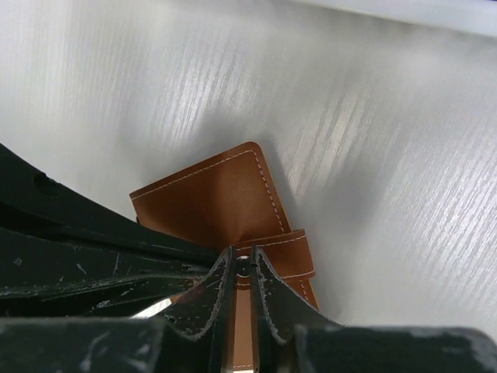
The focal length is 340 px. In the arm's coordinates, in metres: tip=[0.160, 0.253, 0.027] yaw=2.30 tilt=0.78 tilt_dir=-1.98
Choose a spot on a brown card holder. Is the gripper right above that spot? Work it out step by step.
Brown card holder: pixel (220, 204)
Where the gripper would land: (259, 243)
Offset right in the image ~ -0.017 m
Offset up in the image ~ 0.020 m
Image right, in the arm's axes = (cos(yaw), sin(yaw)) = (cos(2.30), sin(2.30)) = (-0.666, 0.746)
Image up, in the arm's axes = (-sin(yaw), cos(yaw)) = (-0.746, -0.666)
Move = offset right * image right + offset up * image up = -0.017 * (-0.666, 0.746) + 0.020 * (-0.746, -0.666) = (-0.004, -0.026) m
Goal = tip + move = (0.160, 0.253) + (-0.004, -0.026) = (0.156, 0.227) m
Distance to move = sqrt((-0.004)**2 + (-0.026)**2) = 0.026 m
Lined up (within 0.02 m)? 0.026 >= 0.02, so no
